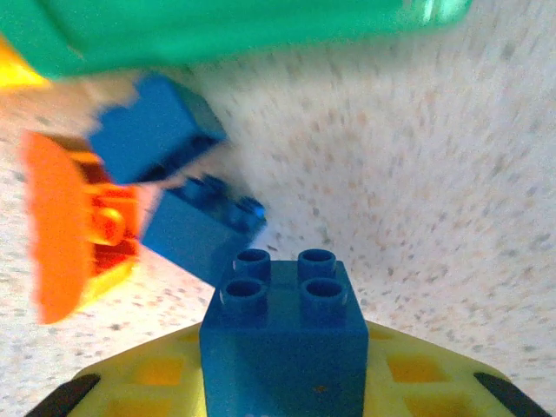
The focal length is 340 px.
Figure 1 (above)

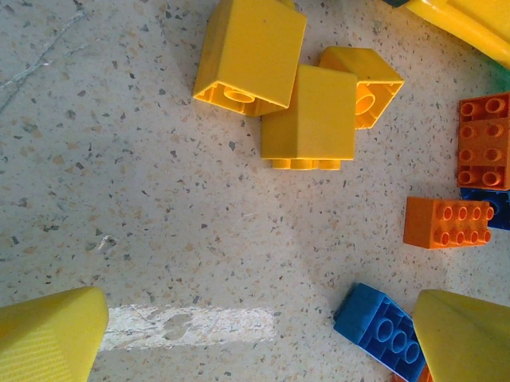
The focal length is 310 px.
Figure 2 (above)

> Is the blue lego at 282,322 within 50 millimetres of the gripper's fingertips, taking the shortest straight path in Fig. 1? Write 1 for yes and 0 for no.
1
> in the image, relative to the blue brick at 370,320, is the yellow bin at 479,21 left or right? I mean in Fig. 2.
right
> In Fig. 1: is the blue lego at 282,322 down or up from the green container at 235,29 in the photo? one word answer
down
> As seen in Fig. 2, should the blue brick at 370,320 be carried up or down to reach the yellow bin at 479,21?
up
